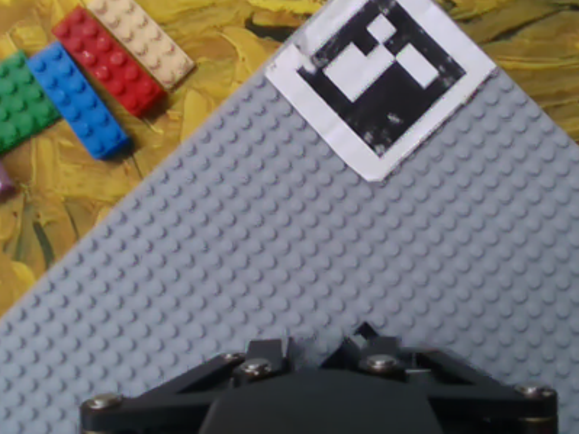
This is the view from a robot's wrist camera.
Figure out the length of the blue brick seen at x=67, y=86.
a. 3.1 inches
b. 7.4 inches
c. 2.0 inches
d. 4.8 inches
c
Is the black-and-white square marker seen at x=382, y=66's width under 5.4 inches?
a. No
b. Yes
b
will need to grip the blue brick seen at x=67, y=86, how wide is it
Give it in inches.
0.6 inches.
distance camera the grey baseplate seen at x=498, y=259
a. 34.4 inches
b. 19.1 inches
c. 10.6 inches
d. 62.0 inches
c
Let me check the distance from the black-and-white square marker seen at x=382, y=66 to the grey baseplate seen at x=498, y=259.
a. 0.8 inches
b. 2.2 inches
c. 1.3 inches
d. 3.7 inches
d
